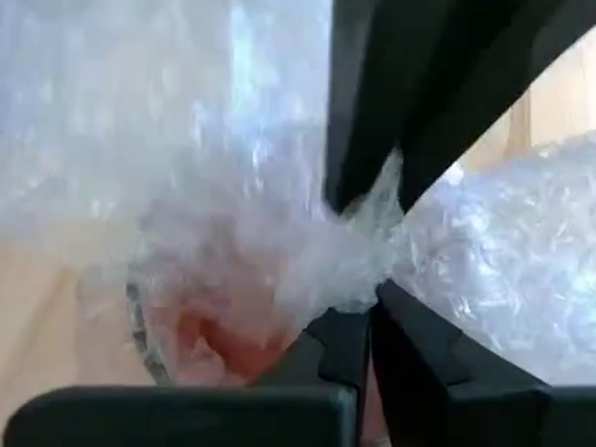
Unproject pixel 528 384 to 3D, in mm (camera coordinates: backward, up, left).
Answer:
(-55, -21, -30)

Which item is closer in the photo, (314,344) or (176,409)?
(176,409)

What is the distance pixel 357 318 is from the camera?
80 mm

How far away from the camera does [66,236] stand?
0.604ft

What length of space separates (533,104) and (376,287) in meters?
0.195

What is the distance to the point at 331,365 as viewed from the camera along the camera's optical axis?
63mm

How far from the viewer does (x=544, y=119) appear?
0.229m

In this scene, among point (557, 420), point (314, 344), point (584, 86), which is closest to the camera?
point (557, 420)

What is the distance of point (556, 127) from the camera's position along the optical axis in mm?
228

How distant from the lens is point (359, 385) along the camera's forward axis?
0.059 metres

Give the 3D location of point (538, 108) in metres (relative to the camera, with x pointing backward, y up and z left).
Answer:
(-0.231, 0.064, -0.134)

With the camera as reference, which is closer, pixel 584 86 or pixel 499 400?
pixel 499 400

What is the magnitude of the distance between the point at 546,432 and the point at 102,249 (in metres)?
0.178

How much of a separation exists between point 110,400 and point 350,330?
46 millimetres

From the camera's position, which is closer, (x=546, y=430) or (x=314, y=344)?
(x=546, y=430)

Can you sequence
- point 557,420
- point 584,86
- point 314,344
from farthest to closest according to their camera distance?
point 584,86 → point 314,344 → point 557,420

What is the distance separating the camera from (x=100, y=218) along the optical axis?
0.185m

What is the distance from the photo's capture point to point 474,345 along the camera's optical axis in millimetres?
68

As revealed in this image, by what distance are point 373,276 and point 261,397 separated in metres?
0.061

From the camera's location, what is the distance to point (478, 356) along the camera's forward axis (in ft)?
0.210

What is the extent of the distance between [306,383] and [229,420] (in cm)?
2.4

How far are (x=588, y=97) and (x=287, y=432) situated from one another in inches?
11.04

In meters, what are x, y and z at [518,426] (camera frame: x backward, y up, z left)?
(-0.037, -0.018, -0.020)
